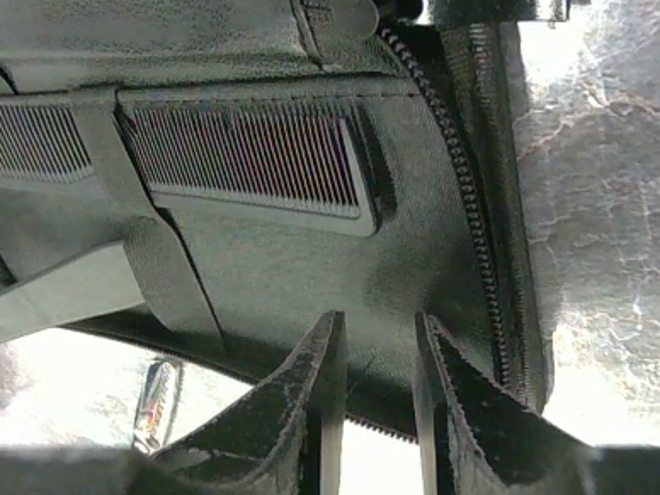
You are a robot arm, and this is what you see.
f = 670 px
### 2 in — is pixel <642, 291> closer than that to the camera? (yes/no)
no

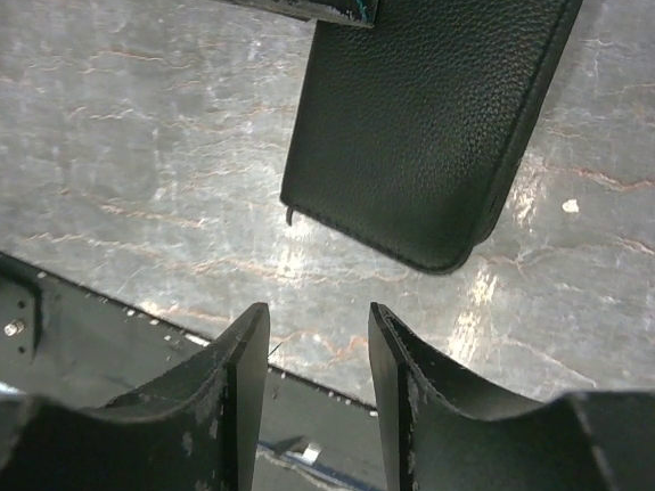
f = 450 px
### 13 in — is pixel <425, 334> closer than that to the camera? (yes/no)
yes

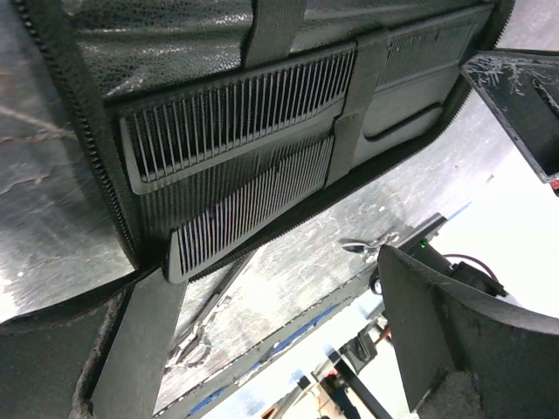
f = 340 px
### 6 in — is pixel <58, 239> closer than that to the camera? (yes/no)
yes

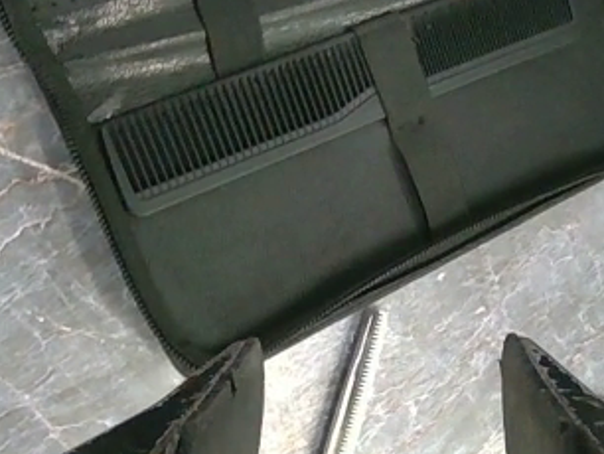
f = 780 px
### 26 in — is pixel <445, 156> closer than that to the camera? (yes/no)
yes

